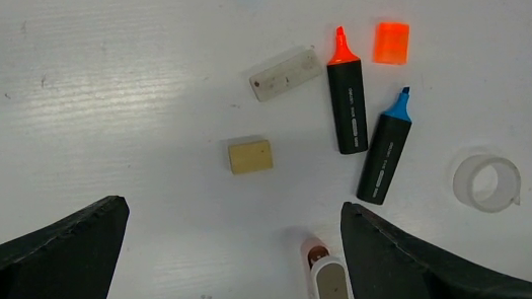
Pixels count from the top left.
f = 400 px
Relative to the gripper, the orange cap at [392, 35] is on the right.
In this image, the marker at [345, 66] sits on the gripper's right.
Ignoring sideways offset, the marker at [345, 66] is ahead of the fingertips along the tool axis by seven inches.
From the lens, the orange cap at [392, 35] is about twelve inches away.
